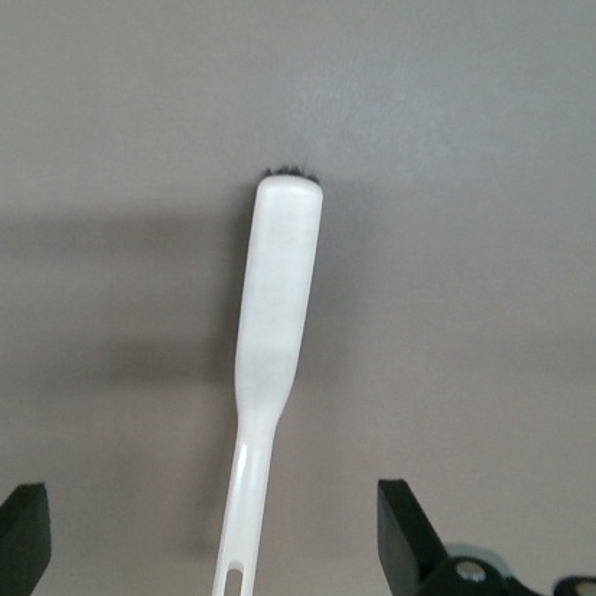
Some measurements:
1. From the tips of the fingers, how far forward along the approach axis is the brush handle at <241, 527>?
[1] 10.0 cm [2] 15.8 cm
2
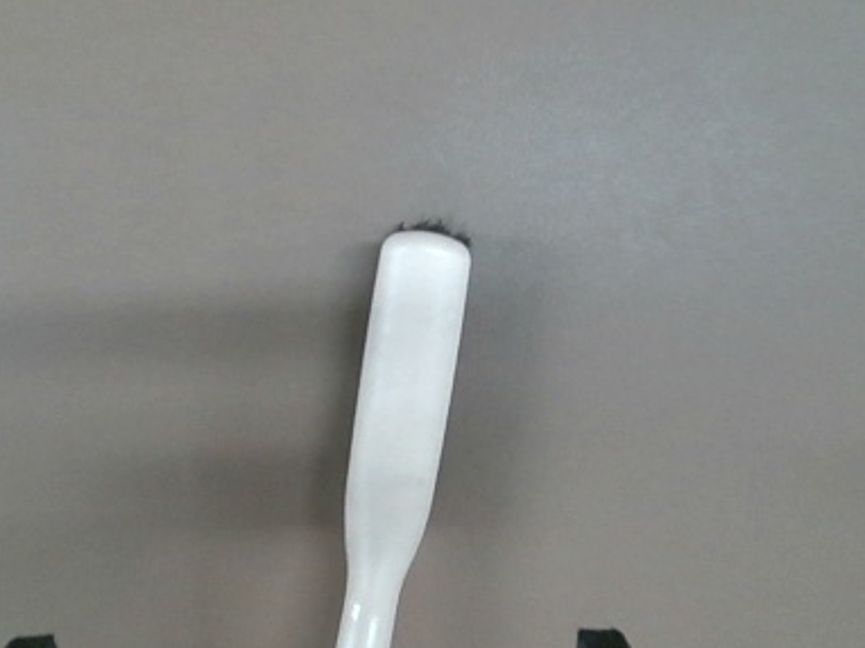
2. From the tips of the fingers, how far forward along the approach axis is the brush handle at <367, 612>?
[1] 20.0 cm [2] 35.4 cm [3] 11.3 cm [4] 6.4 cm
1
